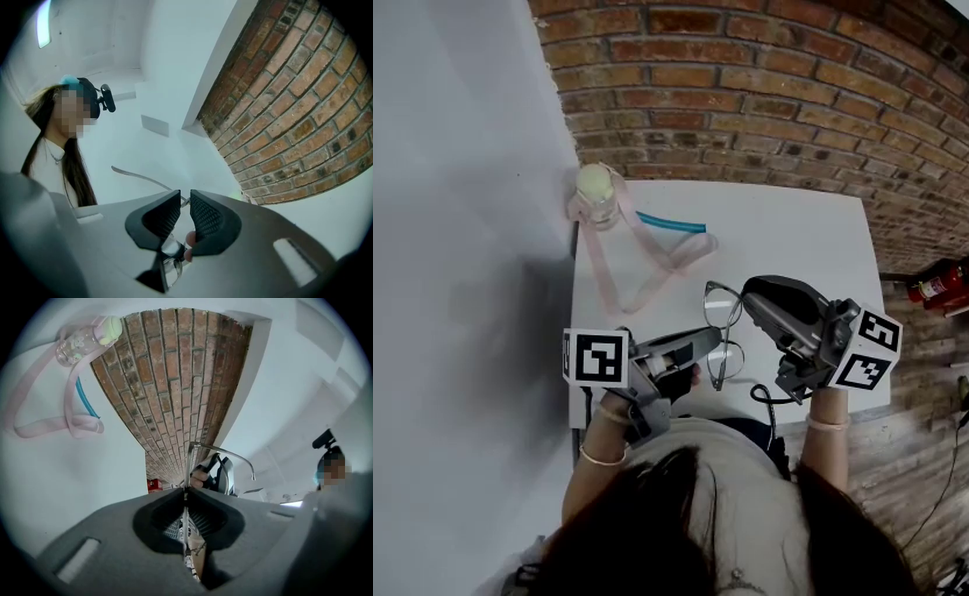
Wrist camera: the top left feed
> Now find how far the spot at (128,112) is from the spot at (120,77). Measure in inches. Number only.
30.1
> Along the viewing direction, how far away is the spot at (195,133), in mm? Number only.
604
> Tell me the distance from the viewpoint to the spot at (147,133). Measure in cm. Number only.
68.8
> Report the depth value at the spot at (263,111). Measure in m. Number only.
0.272
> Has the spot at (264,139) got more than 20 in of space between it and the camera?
No.
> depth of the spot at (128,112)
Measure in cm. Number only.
75.7
